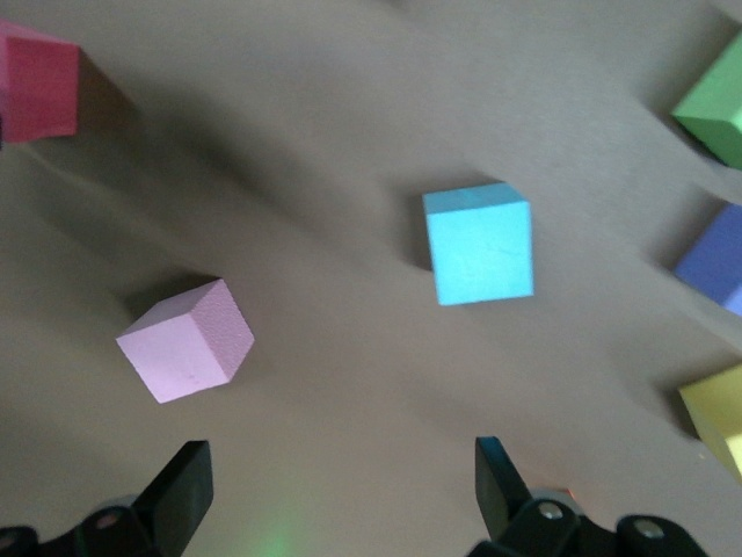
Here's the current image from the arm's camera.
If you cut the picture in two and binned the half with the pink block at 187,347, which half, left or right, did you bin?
left
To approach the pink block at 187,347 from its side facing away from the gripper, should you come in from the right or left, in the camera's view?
left
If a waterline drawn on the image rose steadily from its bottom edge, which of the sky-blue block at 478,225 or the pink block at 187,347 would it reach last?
the sky-blue block
